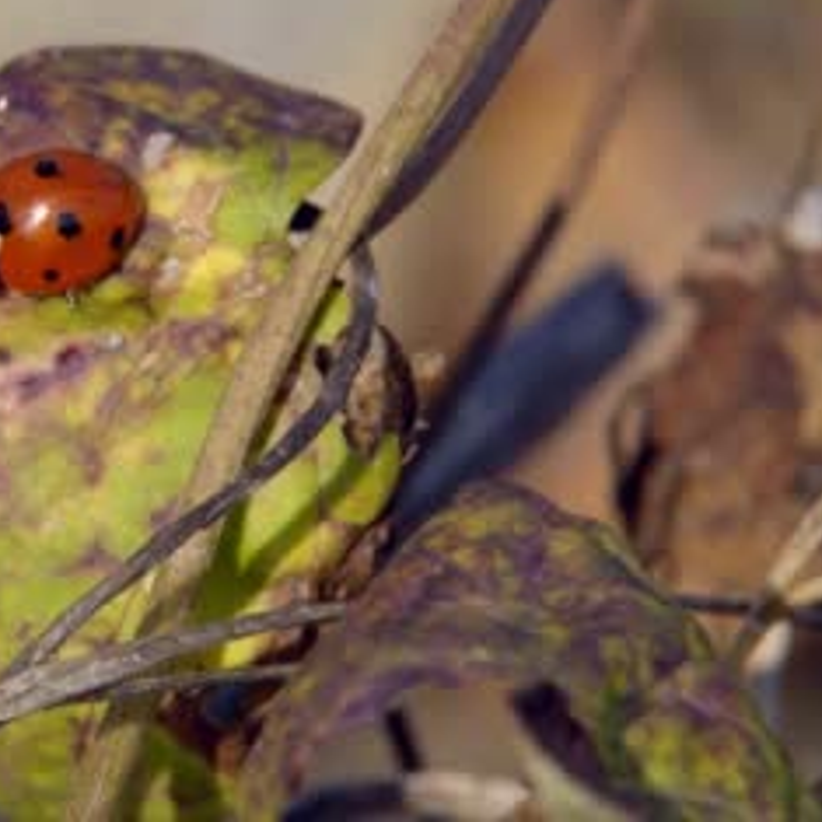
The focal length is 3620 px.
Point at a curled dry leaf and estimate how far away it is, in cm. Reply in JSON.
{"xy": [739, 411], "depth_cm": 12.8}
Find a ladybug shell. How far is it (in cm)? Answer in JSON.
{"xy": [57, 222], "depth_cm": 11.4}
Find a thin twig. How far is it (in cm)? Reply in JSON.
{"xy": [613, 68], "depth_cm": 12.8}
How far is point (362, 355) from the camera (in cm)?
10.3
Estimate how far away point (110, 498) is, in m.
0.107
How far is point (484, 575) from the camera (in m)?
0.099
